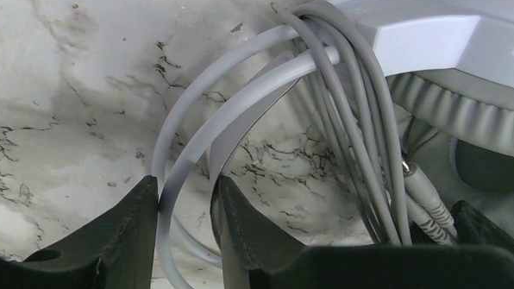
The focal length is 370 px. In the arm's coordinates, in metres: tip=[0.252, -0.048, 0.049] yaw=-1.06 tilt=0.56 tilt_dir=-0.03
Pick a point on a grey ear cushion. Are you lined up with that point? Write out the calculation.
Grey ear cushion: pixel (500, 118)
Going straight down, the gripper lands at: (174, 158)
Error right in the picture ~ 0.092 m
Error up in the picture ~ 0.033 m
Picture right, in the arm's axes = (cos(yaw), sin(yaw)) = (cos(-1.06), sin(-1.06)) = (0.489, -0.872)
Picture up, in the arm's axes = (-sin(yaw), cos(yaw)) = (0.872, 0.489)
Move = error right * picture right + error up * picture up = 0.092 * (0.489, -0.872) + 0.033 * (0.872, 0.489) = (0.074, -0.064) m
New position = tip + move = (0.252, -0.048) + (0.074, -0.064) = (0.326, -0.112) m
Distance to move = sqrt(0.074**2 + (-0.064)**2) = 0.098 m
Lined up (within 0.02 m)? 0.098 >= 0.02, so no
